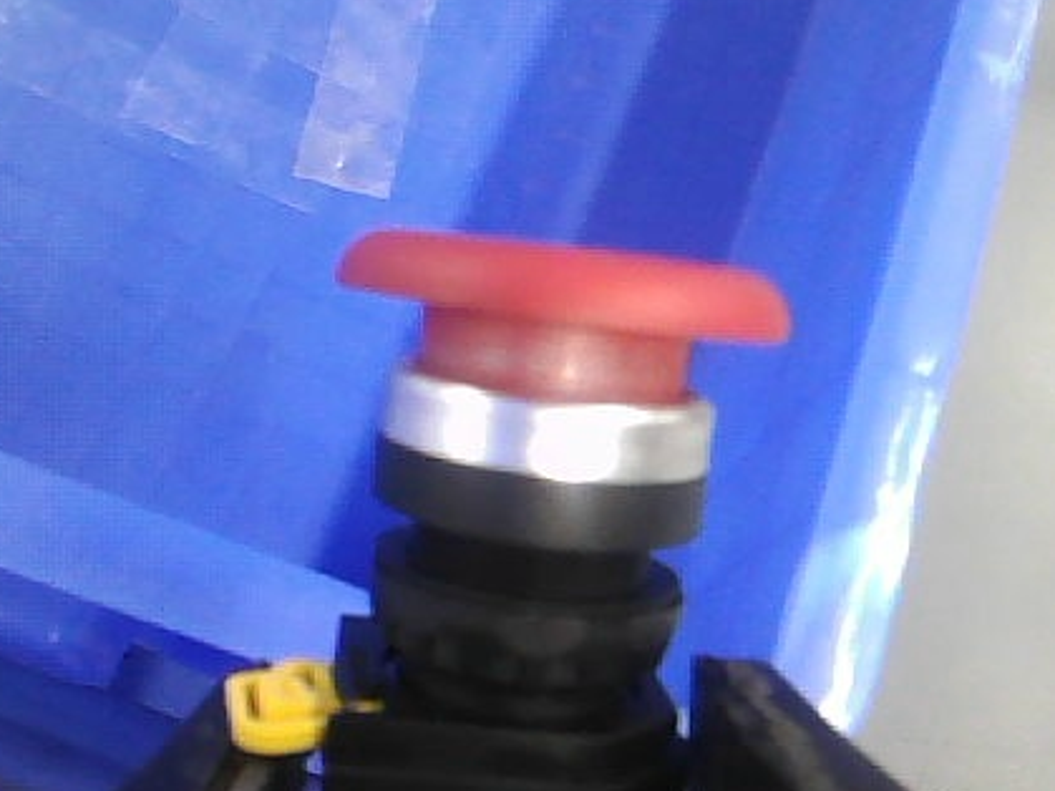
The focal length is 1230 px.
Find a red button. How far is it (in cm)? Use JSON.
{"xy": [527, 321], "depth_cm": 9.6}
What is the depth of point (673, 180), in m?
0.41
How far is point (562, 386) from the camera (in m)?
0.10
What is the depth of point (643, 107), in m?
0.41
